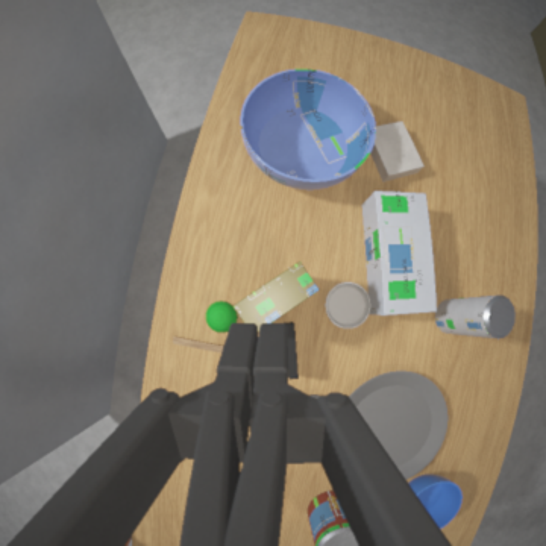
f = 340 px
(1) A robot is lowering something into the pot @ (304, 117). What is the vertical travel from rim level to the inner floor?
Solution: ~7.2 cm
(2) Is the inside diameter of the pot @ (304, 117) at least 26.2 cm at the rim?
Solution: no
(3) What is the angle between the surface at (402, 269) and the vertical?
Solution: ~90 deg
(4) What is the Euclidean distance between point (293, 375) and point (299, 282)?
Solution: ~13.7 cm
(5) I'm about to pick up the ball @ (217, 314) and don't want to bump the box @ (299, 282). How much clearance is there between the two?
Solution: ~0.7 cm
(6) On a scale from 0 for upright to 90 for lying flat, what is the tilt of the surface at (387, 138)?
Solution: ~90 deg
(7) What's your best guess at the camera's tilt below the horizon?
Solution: ~84 deg
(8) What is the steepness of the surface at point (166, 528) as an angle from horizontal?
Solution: ~0 deg
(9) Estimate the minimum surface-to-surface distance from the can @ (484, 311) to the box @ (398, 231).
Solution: ~3.1 cm
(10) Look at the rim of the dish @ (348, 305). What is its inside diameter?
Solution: ~6.0 cm
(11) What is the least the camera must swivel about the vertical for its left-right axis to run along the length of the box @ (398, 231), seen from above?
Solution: ~88 deg
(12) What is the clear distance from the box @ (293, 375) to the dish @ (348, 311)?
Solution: ~4.8 cm
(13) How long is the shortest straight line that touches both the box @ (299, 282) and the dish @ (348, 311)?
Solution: ~2.8 cm
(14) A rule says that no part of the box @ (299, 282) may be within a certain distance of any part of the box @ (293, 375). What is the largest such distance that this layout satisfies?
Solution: ~1.4 cm
